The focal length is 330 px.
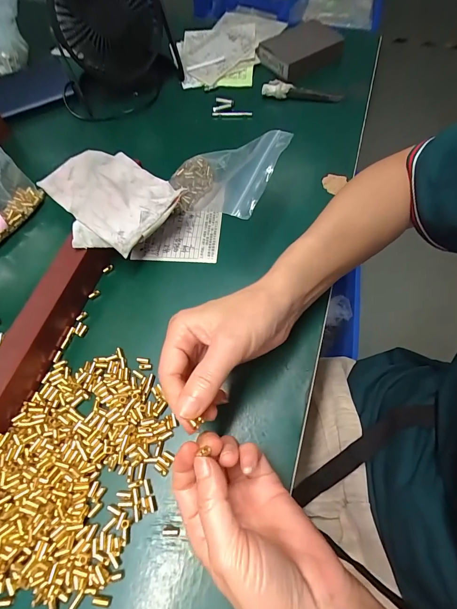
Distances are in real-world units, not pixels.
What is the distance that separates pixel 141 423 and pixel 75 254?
0.159m

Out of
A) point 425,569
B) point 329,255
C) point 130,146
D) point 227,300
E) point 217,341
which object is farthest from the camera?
point 130,146

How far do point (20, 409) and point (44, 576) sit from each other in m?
0.116

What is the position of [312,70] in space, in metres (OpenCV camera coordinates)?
(0.116, -0.325, 0.451)

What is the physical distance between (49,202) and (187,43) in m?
0.326

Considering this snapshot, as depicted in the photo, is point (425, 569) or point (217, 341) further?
point (425, 569)

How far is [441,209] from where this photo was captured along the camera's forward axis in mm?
248

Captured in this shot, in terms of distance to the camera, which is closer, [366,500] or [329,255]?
[329,255]

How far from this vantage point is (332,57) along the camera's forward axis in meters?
0.444

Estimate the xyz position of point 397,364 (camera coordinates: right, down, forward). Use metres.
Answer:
(0.229, 0.081, 0.438)

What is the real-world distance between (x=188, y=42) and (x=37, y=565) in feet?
2.074

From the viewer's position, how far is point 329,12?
3.166 ft

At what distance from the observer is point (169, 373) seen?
0.690 ft

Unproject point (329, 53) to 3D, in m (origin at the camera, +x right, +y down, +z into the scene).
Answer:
(0.134, -0.332, 0.431)

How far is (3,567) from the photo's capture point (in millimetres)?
219

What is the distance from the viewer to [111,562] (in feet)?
0.717

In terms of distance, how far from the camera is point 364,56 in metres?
0.534

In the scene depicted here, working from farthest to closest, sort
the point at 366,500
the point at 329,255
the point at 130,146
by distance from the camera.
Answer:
the point at 130,146 > the point at 366,500 > the point at 329,255

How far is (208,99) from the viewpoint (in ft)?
1.417

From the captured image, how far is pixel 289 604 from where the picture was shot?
0.517 feet

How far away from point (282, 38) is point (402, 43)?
4.323 feet

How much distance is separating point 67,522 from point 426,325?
996 mm

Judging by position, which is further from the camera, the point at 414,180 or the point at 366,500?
the point at 366,500
